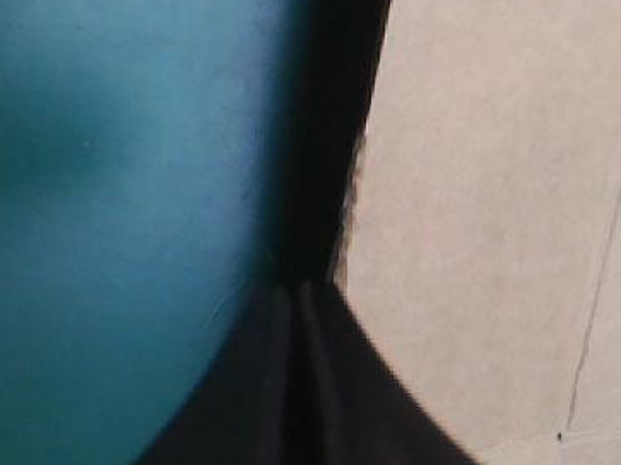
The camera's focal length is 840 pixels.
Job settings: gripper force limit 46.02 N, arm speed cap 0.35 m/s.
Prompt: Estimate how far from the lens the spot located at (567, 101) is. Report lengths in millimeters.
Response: 222 millimeters

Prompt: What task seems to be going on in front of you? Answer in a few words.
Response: Unclear; nothing is visibly being handled

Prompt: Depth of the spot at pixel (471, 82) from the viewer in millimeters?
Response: 206 millimeters

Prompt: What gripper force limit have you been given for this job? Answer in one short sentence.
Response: The gripper force limit is 46.02 N.

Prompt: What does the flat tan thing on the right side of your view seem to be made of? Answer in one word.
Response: Cardboard

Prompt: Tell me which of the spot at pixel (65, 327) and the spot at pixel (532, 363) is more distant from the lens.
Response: the spot at pixel (532, 363)

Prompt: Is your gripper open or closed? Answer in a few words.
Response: Closed, or nearly so

